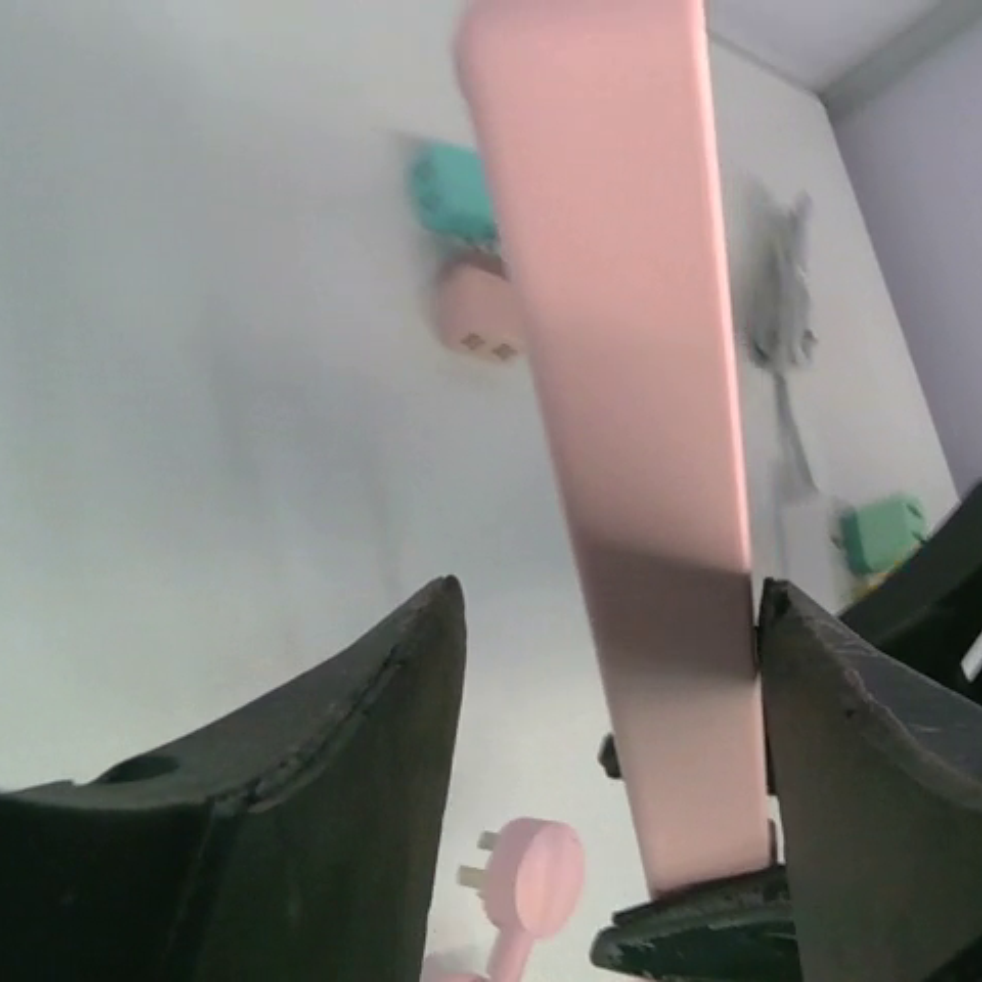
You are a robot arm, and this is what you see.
Is the teal plug at (x=451, y=189) right of the gripper or left of it? Left
Still short of the teal plug at (x=451, y=189) after the jaws advance 100 millimeters straight ahead? (yes/no) Yes
